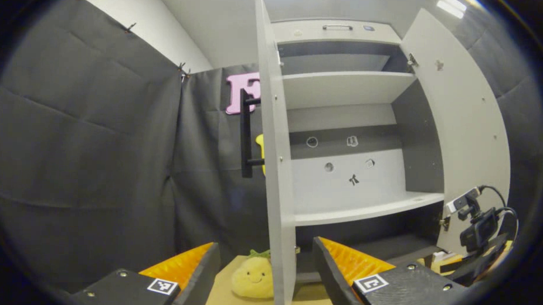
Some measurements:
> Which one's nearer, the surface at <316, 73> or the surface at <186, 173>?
The surface at <316, 73>
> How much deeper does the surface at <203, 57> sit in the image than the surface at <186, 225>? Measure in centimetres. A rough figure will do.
148 cm
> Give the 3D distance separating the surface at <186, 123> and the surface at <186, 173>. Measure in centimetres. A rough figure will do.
33 cm
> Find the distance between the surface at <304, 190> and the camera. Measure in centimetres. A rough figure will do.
69 cm
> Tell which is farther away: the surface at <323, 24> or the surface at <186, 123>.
The surface at <186, 123>
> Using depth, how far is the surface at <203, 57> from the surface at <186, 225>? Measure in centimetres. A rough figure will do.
261 cm
